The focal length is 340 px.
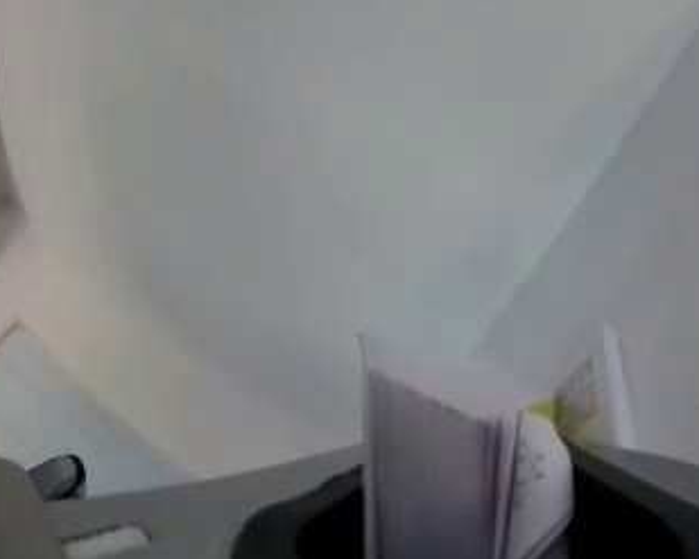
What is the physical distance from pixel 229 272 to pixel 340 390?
0.340m

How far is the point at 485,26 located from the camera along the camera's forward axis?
256mm

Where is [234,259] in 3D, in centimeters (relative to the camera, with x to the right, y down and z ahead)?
(-21.3, -3.7, 66.5)

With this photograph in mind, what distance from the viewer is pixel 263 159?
49.1cm

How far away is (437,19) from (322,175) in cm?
23.7

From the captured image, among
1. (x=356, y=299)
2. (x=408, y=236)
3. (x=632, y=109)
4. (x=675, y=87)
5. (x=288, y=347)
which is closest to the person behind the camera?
(x=675, y=87)

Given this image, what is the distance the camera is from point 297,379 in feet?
2.744

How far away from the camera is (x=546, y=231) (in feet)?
1.136

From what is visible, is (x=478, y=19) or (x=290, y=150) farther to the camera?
(x=290, y=150)

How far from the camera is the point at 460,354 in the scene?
1.775 feet

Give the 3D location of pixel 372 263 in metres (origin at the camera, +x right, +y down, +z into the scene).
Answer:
(0.031, -0.023, 0.505)

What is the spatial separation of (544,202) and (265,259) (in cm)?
45.7

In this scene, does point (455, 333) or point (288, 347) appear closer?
point (455, 333)

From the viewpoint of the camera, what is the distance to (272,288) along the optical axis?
0.660 meters

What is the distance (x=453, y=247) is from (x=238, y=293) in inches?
18.41

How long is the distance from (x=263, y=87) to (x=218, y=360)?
76.1 cm

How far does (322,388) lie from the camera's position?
80.8 cm

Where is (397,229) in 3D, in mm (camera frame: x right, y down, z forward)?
(59, -65, 447)

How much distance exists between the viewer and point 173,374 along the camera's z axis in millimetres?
1205

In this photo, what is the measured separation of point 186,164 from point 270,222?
186 millimetres

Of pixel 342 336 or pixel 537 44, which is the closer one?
pixel 537 44

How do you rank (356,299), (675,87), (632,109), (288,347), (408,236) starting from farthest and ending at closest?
(288,347), (356,299), (408,236), (632,109), (675,87)

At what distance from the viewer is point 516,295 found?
410 millimetres
